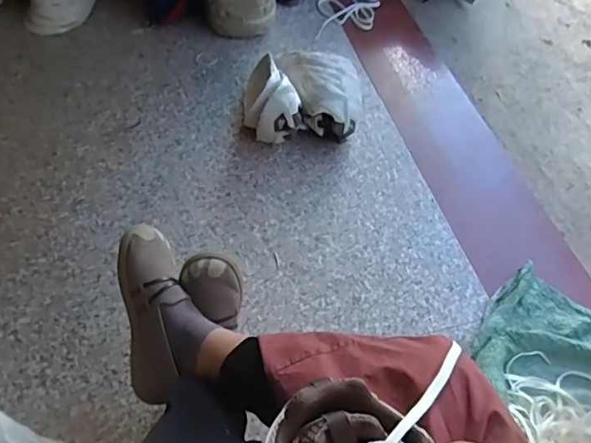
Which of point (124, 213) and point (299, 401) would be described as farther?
point (124, 213)

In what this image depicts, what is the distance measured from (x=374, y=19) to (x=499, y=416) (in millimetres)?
1325

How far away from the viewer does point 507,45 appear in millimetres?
1584

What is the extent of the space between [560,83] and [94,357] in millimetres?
1421

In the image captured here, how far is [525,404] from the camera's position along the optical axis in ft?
2.656

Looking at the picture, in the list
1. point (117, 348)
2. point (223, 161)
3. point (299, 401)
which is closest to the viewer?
point (299, 401)

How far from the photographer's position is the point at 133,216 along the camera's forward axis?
1.015 meters

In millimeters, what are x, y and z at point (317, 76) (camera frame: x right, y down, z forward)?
(49, -318, 1121)

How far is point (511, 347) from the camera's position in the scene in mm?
868

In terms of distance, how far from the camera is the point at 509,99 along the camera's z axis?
1.367m

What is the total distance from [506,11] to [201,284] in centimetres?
153.7

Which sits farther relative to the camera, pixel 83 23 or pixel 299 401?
pixel 83 23

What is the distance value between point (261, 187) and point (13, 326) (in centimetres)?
52.3

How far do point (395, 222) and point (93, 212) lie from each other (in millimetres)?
604

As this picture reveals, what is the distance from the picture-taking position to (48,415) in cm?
78.2

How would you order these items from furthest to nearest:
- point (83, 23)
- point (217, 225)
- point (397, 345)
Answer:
point (83, 23) > point (217, 225) > point (397, 345)

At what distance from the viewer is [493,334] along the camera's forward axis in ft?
2.909

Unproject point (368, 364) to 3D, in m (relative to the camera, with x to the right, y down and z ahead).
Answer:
(0.064, 0.127, 0.455)

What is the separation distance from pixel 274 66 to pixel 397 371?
86.9 cm

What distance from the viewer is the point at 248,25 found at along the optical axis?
4.474 feet

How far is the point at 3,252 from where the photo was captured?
37.20 inches

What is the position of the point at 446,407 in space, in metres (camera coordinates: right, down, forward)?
(0.118, 0.145, 0.400)
